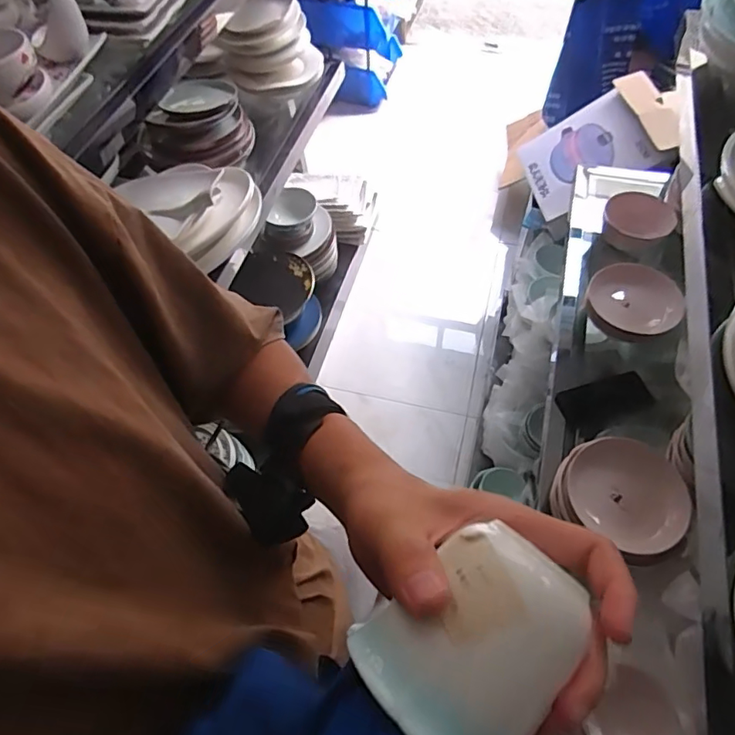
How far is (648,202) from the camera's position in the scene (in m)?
1.149

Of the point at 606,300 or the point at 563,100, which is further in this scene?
the point at 563,100

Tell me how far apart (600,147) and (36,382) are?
159.0 cm

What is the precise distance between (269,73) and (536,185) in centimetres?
82.8

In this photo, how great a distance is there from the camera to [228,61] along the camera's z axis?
1505 millimetres

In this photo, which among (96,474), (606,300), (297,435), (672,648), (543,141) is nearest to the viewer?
(96,474)

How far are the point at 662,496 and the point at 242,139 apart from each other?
4.216 ft

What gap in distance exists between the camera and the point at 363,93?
8.633 feet

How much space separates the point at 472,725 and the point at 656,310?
3.415ft

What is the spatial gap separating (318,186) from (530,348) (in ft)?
3.251

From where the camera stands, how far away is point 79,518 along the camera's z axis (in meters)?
0.225

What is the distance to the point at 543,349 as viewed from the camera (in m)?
1.314

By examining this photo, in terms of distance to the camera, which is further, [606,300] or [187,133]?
[187,133]

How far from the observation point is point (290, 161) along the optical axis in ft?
5.197

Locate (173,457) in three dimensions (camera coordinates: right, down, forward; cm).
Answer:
(-10.2, 4.8, 27.3)

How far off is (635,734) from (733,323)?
20.42 inches

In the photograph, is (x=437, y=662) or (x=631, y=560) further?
(x=631, y=560)

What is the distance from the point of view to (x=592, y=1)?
1.660m

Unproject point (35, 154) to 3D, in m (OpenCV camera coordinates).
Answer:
(-0.147, -0.094, 0.236)

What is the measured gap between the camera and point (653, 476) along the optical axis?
0.753 m

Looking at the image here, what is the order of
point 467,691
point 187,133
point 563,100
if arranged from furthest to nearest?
point 563,100
point 187,133
point 467,691

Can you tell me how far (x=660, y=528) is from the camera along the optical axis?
71.4 centimetres

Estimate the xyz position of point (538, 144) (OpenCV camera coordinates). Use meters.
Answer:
(0.519, -0.669, 1.591)
